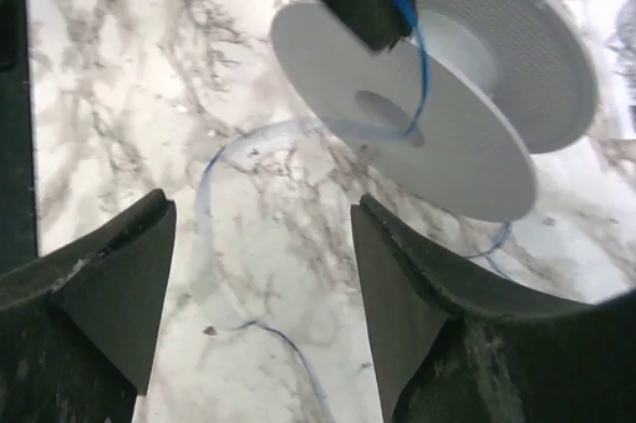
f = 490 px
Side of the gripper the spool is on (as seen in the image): right
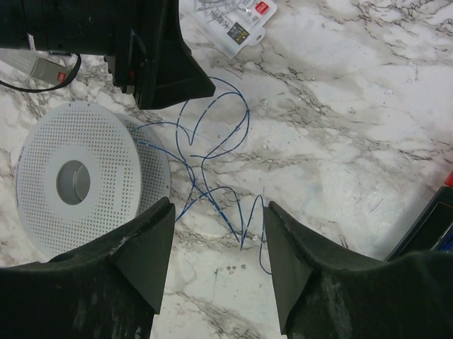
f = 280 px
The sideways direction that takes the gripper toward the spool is left.
